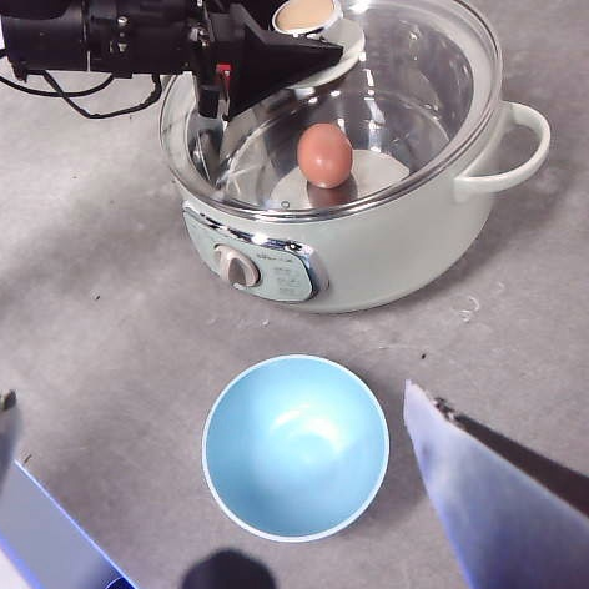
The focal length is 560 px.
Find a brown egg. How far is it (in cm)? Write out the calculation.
Pixel: (326, 155)
Opposite edges: (325, 122), (325, 189)
Size in the image = 189 − 122 = 67 px
Actual size ≈ 5.2 cm
Depth = focal length × actual size / size in the image = 560 × 5.2 / 67 = 43.5 cm
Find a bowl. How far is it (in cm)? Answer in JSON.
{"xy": [297, 446], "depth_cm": 40.1}
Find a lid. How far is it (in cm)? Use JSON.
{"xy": [408, 89], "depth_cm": 45.2}
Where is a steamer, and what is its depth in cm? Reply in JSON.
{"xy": [361, 268], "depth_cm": 38.1}
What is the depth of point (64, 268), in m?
0.578
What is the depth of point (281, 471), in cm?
39.5
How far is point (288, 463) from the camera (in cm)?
39.7
